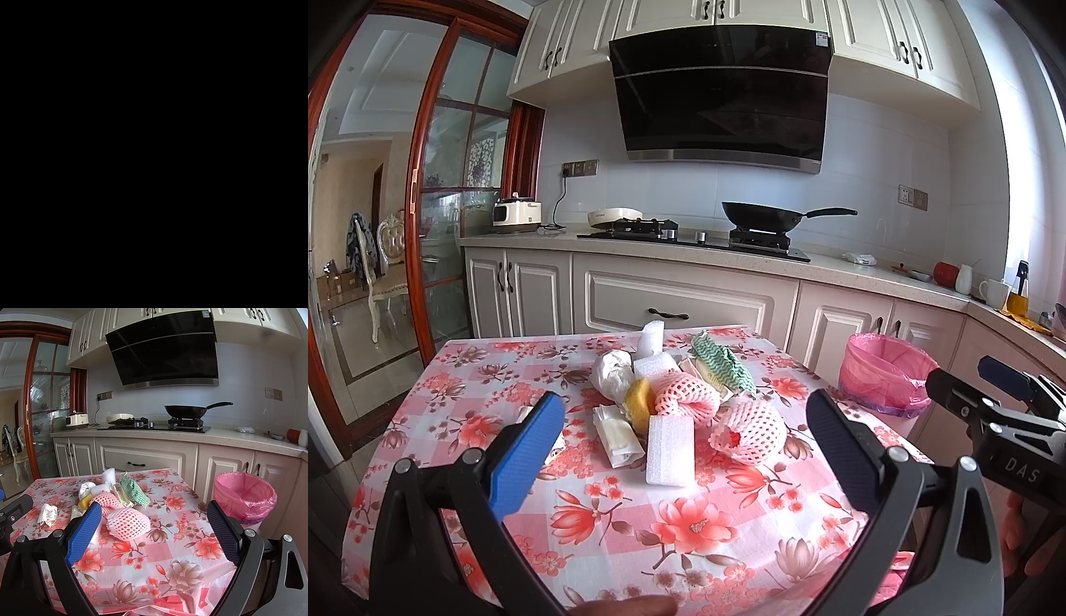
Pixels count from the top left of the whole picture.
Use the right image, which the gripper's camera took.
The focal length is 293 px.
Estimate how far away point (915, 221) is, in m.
1.02
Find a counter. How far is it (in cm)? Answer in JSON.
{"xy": [688, 255], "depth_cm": 80.4}
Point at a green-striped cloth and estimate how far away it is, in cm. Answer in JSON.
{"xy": [725, 365], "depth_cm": 44.0}
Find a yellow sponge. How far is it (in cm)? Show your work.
Position in the image: (638, 397)
Opposite edges: (623, 401), (654, 412)
Span in the image = √((654 − 623)² + (412 − 401)²) = 33 px
Real span ≈ 4.2 cm
Depth = focal length × real span ÷ span in the image = 293 × 4.2 ÷ 33 = 37.3 cm
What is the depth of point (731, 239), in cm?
97.5
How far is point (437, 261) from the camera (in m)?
1.16
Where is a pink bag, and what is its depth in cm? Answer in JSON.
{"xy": [883, 375], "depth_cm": 43.3}
